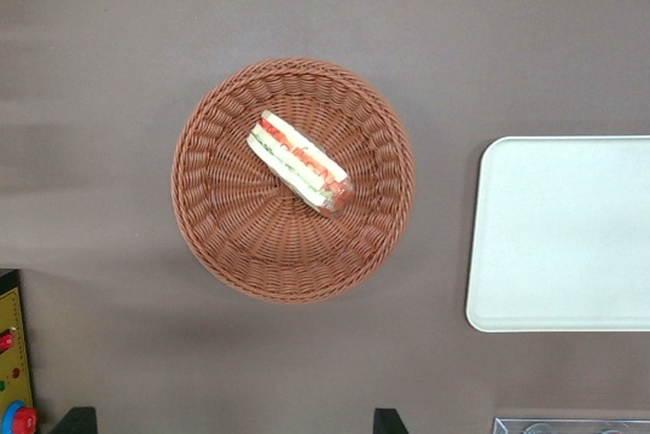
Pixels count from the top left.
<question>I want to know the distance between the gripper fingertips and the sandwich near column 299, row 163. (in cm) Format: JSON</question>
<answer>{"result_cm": 38.6}</answer>
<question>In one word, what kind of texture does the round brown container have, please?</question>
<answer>Woven</answer>
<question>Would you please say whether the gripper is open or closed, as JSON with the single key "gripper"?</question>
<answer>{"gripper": "open"}</answer>
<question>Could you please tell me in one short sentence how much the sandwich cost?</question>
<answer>I'm sorry, but I can't tell its price from the photo.</answer>
